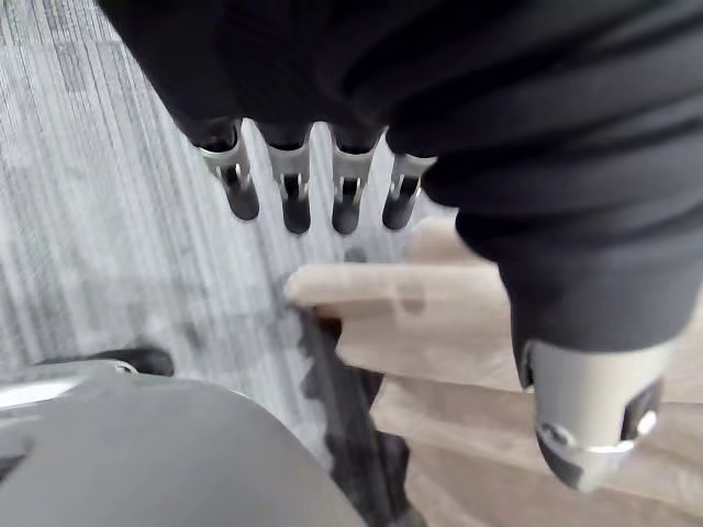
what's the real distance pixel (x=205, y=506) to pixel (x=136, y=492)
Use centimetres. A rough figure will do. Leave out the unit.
2
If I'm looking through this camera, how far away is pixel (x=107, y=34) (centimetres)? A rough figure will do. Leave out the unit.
47
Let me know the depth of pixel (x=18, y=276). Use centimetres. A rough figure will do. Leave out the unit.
44
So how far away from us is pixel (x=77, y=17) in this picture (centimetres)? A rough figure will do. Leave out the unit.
46
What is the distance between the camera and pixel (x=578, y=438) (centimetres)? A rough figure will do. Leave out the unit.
7
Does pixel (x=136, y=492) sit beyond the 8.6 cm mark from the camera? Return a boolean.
True
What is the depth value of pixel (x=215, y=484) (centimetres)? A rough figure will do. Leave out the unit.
12
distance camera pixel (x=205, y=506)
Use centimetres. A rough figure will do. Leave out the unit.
11
